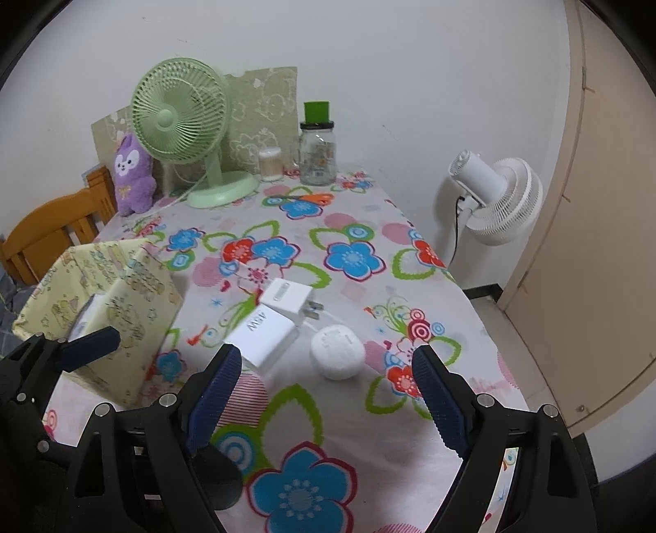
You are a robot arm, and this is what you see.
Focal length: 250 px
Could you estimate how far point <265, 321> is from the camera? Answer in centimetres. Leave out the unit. 23.1
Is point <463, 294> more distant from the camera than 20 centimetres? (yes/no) yes
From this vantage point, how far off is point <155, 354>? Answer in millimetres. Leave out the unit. 220
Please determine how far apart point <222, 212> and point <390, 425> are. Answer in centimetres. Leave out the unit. 45.0
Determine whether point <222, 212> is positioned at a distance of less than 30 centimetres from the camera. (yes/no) no
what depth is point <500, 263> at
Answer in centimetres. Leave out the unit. 104.2
